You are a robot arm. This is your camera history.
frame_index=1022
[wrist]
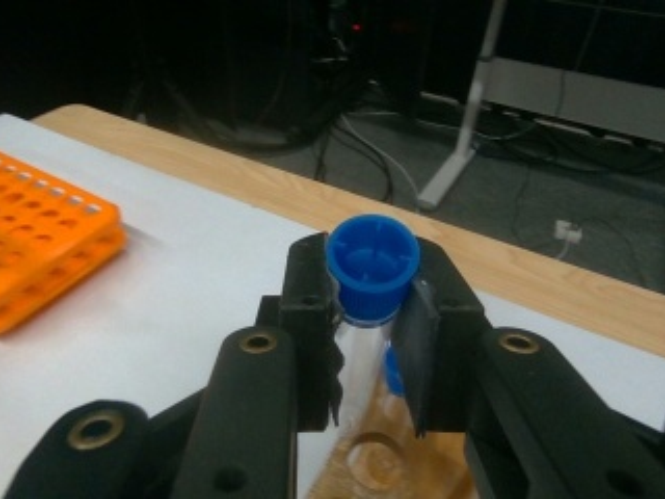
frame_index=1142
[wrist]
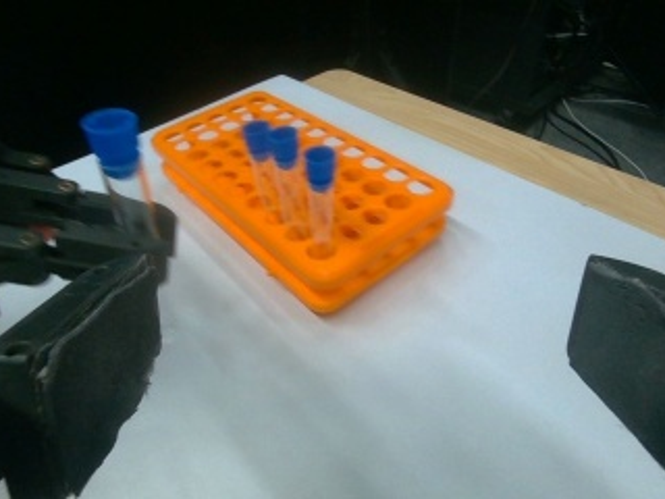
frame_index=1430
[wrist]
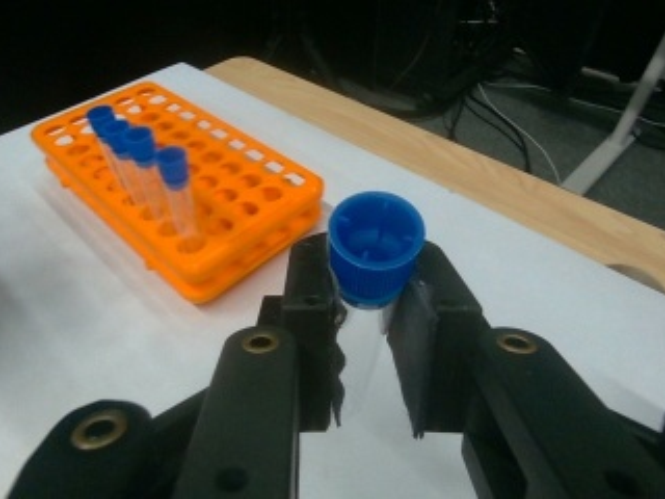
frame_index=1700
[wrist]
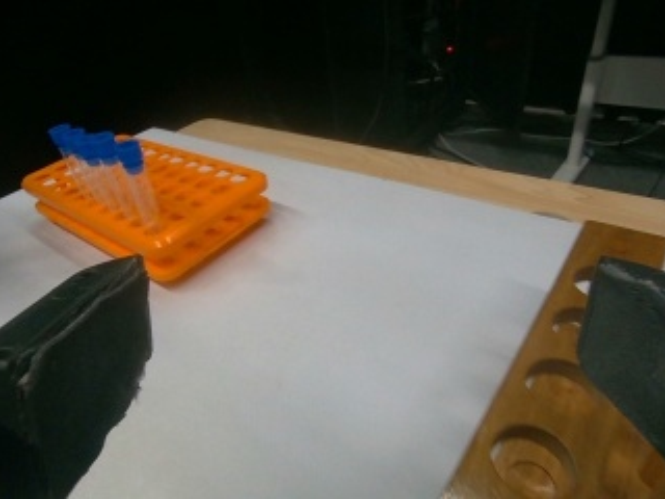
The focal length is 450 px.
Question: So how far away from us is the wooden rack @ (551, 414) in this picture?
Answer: 14.3 cm

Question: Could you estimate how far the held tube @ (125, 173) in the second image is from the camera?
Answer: 15.2 cm

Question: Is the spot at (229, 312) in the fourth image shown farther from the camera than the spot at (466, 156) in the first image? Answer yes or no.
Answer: no

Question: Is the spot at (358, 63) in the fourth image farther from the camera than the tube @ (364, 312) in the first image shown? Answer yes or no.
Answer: yes

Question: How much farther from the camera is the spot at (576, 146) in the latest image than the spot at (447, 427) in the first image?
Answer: 146.7 cm

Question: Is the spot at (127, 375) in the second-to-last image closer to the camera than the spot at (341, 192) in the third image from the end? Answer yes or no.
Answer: yes

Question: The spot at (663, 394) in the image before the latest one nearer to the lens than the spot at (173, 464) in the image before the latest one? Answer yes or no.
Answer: no

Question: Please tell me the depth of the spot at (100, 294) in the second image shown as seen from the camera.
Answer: 7.0 cm

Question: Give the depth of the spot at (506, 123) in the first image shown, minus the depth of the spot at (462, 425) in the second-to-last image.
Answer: 185.2 cm

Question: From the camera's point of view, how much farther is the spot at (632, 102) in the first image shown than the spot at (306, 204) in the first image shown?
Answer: 89.8 cm

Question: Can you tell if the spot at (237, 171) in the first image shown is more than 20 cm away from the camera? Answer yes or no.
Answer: yes

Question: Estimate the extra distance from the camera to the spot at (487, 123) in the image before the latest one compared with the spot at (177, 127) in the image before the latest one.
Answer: 127.4 cm

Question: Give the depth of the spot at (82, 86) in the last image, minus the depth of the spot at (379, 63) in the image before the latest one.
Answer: -41.0 cm

